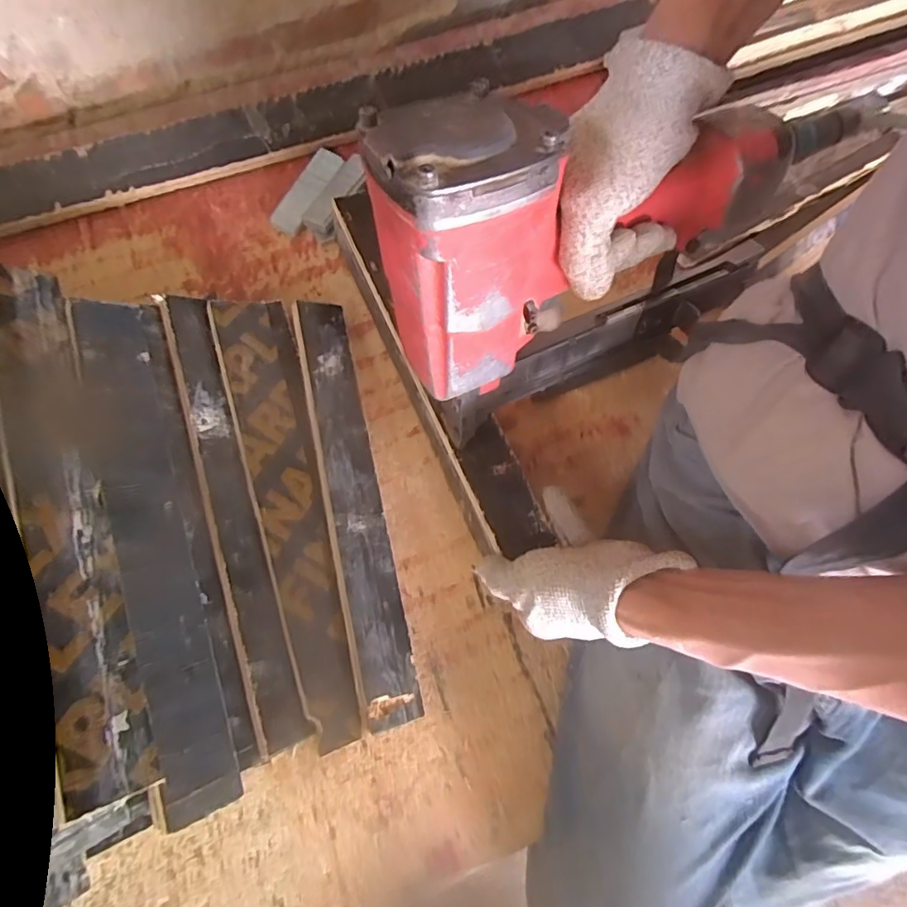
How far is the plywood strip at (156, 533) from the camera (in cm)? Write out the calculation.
Opposite edges: (109, 302), (214, 811)
Actual size ≈ 36.7 cm
Apparent size = √((214 − 109)² + (811 − 302)²) = 520 px
Focal length ≈ 530 px
Depth = focal length × actual size ÷ apparent size = 530 × 36.7 ÷ 520 = 37.4 cm
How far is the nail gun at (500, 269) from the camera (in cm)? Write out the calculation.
Opposite edges: (435, 399), (871, 94)
Actual size ≈ 34.3 cm
Apparent size = √((871 − 435)² + (399 − 94)²) = 532 px
Depth = focal length × actual size ÷ apparent size = 530 × 34.3 ÷ 532 = 34.2 cm
